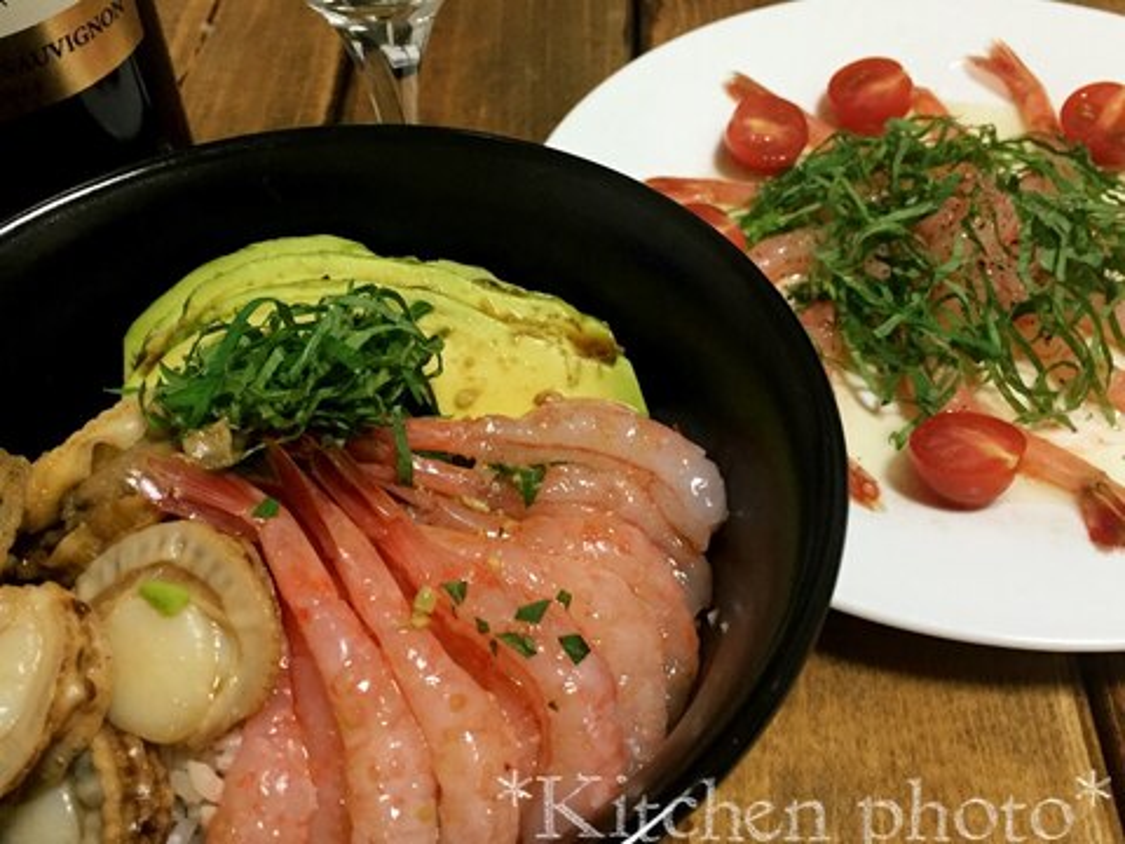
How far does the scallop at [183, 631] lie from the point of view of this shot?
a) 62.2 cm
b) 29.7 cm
b
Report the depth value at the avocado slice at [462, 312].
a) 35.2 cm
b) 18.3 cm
a
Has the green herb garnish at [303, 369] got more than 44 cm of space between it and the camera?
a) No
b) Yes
a
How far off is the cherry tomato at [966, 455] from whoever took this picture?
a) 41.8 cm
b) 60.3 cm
a
